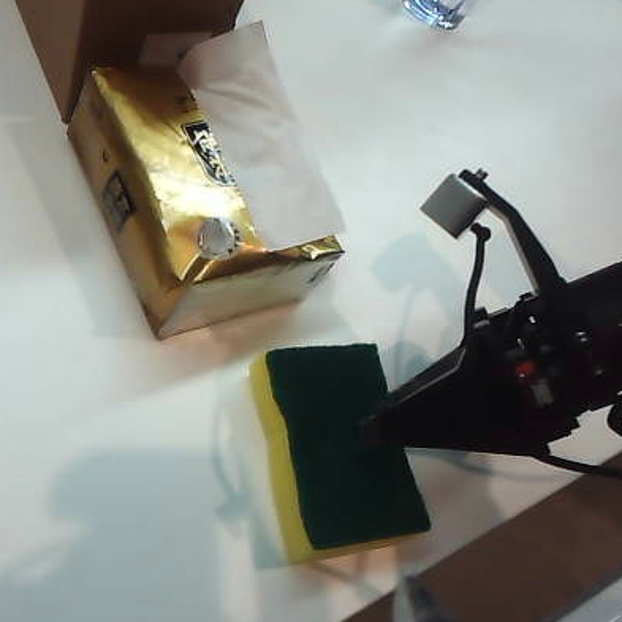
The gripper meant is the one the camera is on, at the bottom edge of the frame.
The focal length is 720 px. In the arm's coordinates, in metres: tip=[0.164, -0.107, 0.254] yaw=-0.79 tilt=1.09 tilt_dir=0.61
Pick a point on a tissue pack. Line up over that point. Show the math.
Tissue pack: pixel (201, 201)
Where the gripper would land: below the image
Error right in the image ≈ 0.036 m
Error up in the image ≈ 0.216 m
Image right, in the arm's axes = (cos(yaw), sin(yaw)) = (cos(-0.79), sin(-0.79)) = (0.704, -0.710)
Image up, in the arm's axes = (-sin(yaw), cos(yaw)) = (0.710, 0.704)
Move = error right * image right + error up * image up = 0.036 * (0.704, -0.710) + 0.216 * (0.710, 0.704) = (0.179, 0.127) m
Target = tip + move = (0.164, -0.107) + (0.179, 0.127) = (0.343, 0.020) m
Length of the move = sqrt(0.179^2 + 0.127^2) = 0.219 m
Lined up before the move (within 0.02 m)? 0.219 >= 0.02, so no
